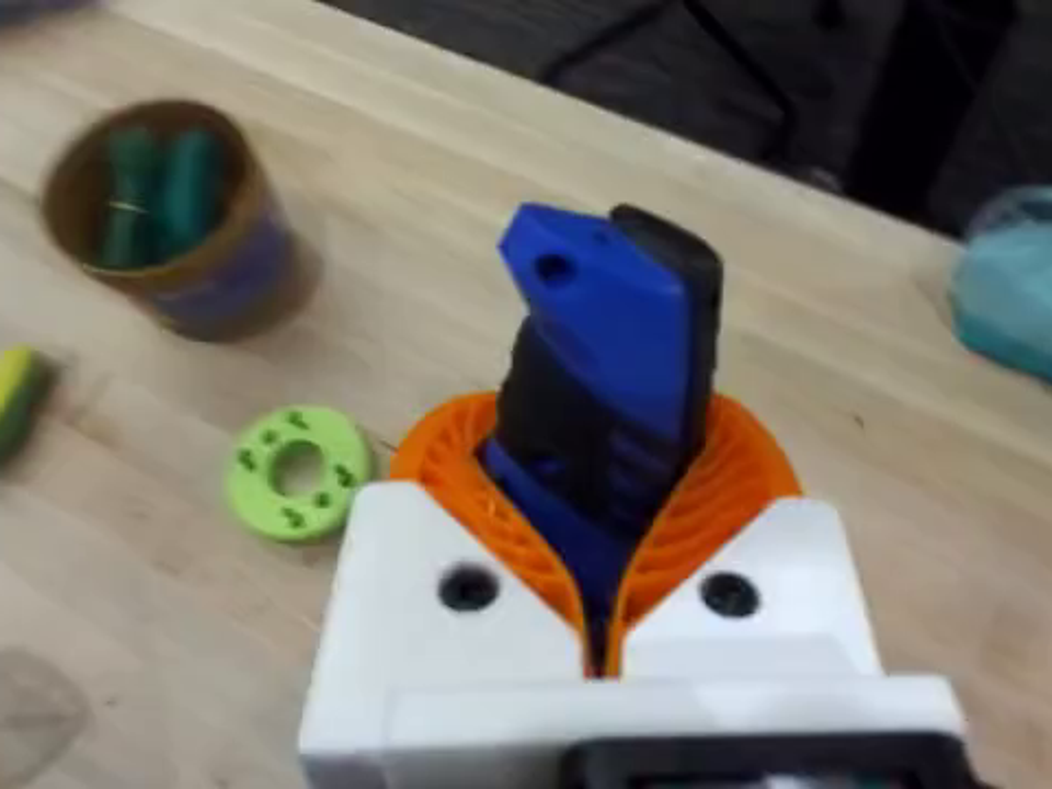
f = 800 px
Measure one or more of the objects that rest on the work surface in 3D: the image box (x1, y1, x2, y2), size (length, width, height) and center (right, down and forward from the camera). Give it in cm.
- green plastic ring: [226, 405, 373, 541]; [9.0, 8.9, 2.1]; [-14.9, 5.3, 54.0] cm
- brown cup: [42, 99, 300, 340]; [13.3, 12.6, 12.0]; [-23.1, -11.1, 57.5] cm

